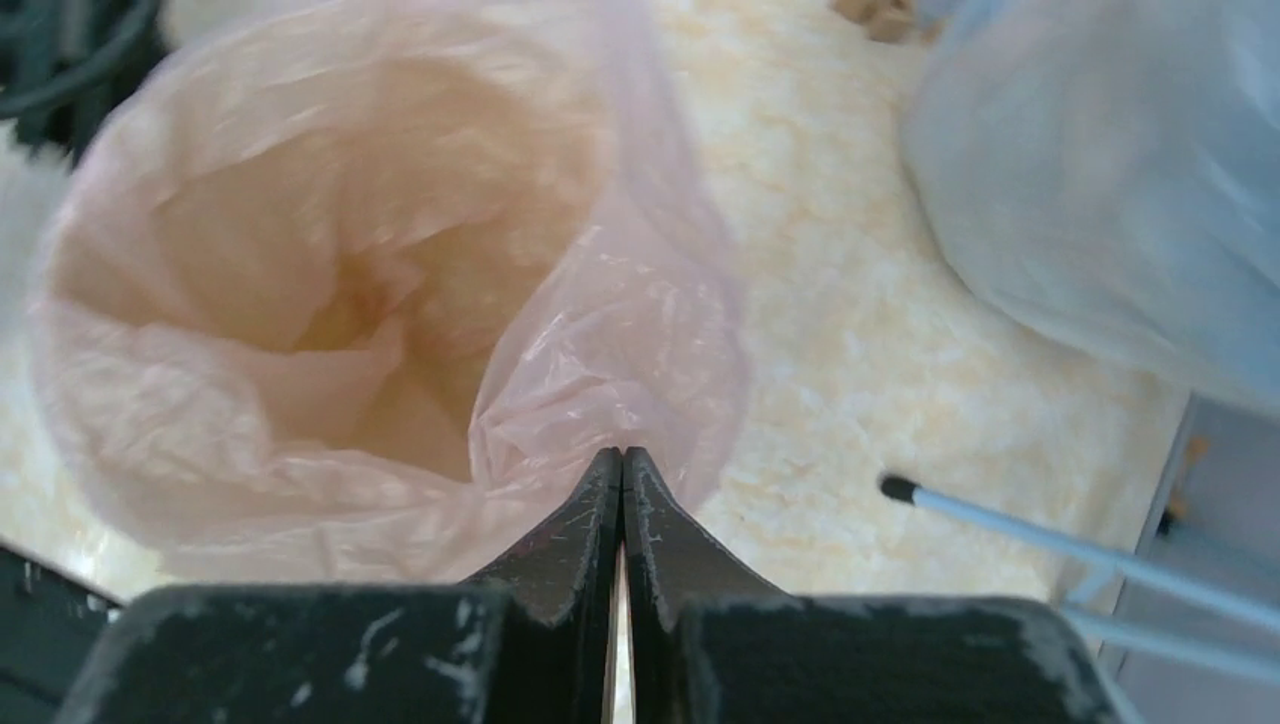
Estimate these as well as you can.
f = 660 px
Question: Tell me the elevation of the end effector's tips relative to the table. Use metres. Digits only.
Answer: 0.339

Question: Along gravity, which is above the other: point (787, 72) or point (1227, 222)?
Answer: point (1227, 222)

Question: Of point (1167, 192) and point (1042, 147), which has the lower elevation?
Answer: point (1042, 147)

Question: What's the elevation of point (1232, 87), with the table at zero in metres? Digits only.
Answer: 0.312

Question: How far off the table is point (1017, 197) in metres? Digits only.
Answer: 0.175

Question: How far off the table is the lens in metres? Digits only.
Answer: 0.488

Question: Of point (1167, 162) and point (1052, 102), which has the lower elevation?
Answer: point (1052, 102)

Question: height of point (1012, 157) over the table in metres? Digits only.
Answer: 0.175

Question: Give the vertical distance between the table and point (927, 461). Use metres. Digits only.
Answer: 0.000

